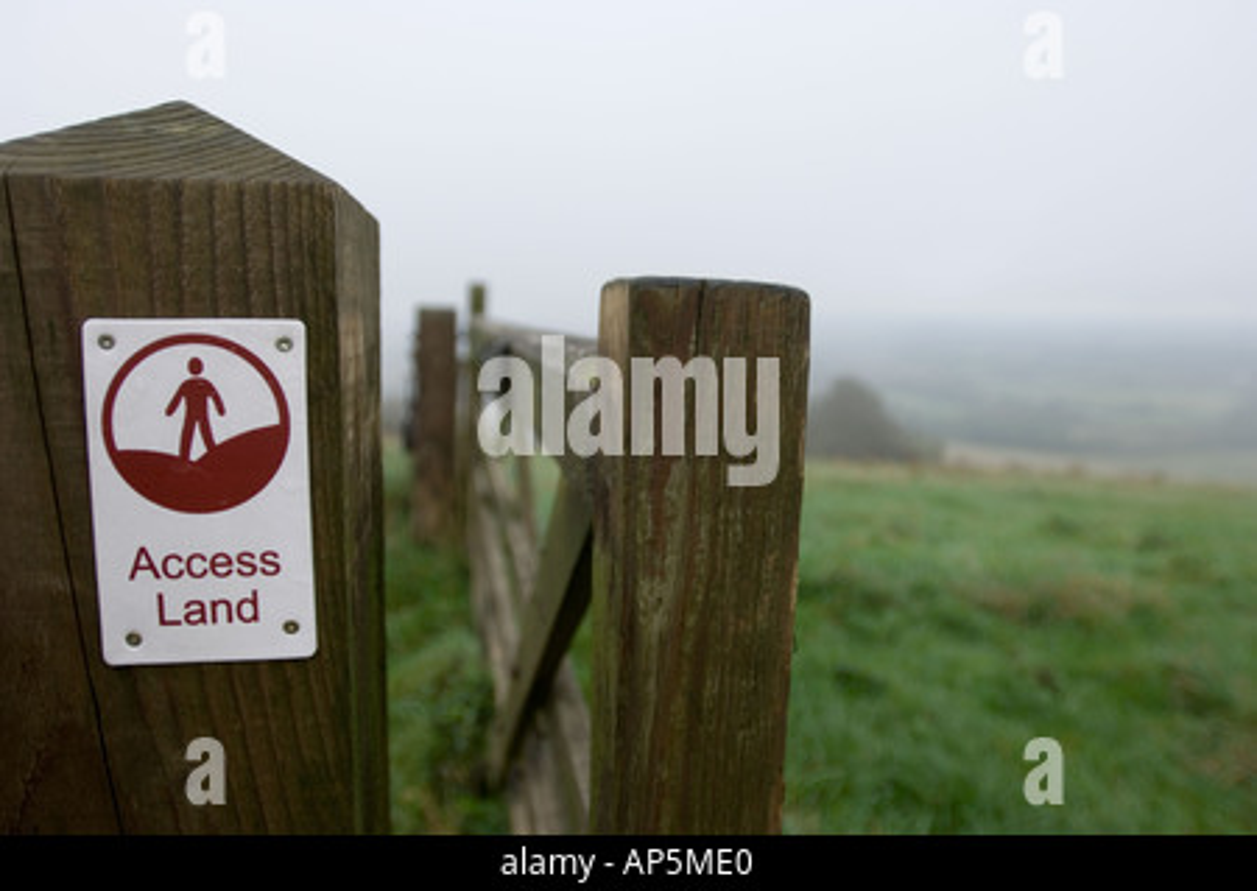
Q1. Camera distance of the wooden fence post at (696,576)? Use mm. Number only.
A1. 578

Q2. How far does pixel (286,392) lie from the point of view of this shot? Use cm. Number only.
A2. 54.0

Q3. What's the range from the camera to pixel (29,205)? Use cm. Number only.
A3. 50.7

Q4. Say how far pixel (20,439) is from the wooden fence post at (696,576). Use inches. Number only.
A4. 13.3

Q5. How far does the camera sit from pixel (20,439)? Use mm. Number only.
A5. 523

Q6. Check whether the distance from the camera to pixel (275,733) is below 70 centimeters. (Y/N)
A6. Y

